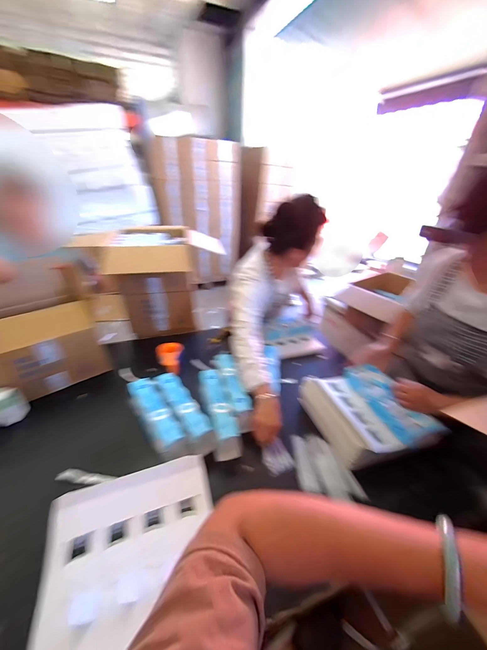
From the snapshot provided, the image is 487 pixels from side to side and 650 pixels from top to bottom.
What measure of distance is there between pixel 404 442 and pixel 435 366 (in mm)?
241

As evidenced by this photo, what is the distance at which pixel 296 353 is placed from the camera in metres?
1.123

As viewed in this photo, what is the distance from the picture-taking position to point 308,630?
492mm

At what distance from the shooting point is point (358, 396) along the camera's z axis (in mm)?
809

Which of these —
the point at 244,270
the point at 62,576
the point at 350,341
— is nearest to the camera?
the point at 62,576

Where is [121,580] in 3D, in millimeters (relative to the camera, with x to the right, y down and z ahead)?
(-204, 429, 422)

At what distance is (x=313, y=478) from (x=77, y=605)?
511 millimetres

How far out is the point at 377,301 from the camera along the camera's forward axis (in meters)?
1.202

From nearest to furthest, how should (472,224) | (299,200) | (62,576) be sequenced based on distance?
1. (62,576)
2. (472,224)
3. (299,200)

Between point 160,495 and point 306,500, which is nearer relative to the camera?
point 306,500

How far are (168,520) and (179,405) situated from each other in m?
0.274

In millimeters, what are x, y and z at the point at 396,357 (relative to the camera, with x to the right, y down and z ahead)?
(527, 113, 867)

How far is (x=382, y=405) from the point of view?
743 millimetres

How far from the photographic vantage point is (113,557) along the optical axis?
17.70 inches

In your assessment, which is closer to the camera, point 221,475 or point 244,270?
point 221,475

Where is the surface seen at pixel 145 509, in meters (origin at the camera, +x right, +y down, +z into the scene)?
(-0.200, 0.376, 0.512)

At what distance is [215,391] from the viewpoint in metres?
0.773

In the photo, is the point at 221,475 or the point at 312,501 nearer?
the point at 312,501

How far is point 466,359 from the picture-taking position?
657 millimetres

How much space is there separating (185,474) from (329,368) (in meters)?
0.716

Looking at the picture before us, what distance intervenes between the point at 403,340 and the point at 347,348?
0.777m

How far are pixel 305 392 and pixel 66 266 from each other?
1.004 metres

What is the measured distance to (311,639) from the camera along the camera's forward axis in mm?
488
